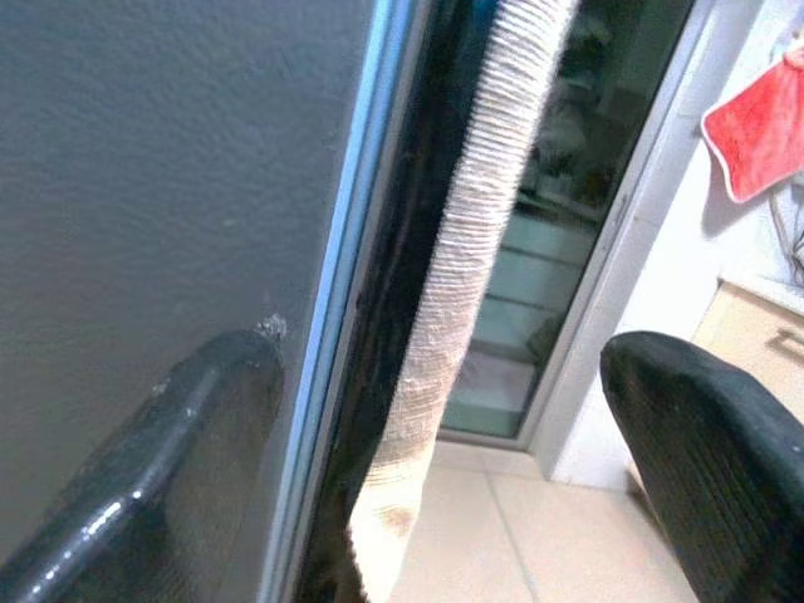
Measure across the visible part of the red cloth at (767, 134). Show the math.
Real span ≈ 19.3 cm
Opposite edges: (742, 90), (791, 175)
Apparent span = sqrt((791 - 742)^2 + (175 - 90)^2) = 98 px
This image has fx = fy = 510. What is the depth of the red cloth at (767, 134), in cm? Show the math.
Distance from the camera = focal length * real span / apparent span = 510 * 19.3 / 98 = 100.4 cm
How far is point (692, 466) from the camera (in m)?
0.072
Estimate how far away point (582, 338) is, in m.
1.235
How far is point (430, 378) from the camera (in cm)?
12.6
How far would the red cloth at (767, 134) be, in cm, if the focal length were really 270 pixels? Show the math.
Distance from the camera = focal length * real span / apparent span = 270 * 19.3 / 98 = 53.2 cm
